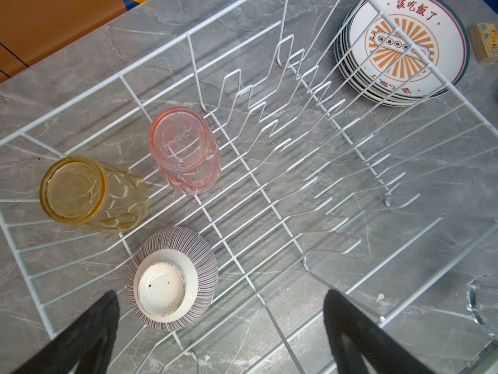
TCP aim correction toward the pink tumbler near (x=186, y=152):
3.3 centimeters left / 2.1 centimeters up
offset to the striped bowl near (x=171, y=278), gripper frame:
5.0 centimeters left / 9.1 centimeters down / 9.2 centimeters forward
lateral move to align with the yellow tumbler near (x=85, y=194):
12.9 centimeters left
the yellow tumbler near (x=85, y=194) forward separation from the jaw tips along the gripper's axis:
11.6 centimeters
